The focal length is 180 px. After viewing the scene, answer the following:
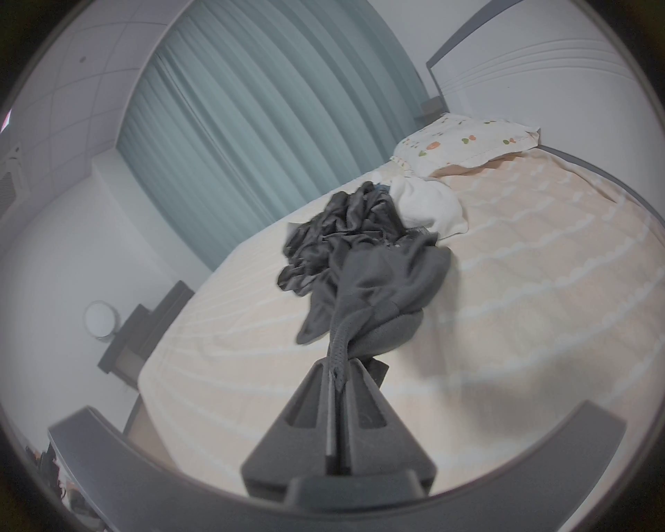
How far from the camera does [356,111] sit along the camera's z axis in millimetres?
1049

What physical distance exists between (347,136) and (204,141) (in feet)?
4.518

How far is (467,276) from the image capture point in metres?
0.217

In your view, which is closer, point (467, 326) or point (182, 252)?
point (467, 326)

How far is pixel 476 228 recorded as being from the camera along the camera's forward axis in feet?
0.866

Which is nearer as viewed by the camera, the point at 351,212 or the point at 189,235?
the point at 351,212

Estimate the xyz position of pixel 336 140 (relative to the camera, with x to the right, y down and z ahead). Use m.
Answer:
(0.037, -0.972, 1.209)

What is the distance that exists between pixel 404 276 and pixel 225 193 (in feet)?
6.756

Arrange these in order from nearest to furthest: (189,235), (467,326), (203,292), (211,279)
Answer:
(467,326) < (203,292) < (211,279) < (189,235)

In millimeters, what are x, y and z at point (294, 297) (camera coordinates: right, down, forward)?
(-88, 74, 422)

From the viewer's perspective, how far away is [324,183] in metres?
1.457

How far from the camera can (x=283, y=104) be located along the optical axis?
1.062 metres

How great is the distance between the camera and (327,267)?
0.392 meters

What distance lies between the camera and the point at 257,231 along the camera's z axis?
192.9 cm

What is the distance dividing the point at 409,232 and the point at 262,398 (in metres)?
0.398

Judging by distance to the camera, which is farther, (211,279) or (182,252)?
(182,252)

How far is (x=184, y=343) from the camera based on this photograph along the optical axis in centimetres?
60.7

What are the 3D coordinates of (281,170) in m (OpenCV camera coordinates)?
(-0.446, -0.845, 1.433)

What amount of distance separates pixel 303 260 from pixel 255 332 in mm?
213

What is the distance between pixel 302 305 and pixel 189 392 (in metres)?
0.416

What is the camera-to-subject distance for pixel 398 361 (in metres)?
0.193

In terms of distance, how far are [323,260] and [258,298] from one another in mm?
269

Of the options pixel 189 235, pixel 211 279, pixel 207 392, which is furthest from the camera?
pixel 189 235
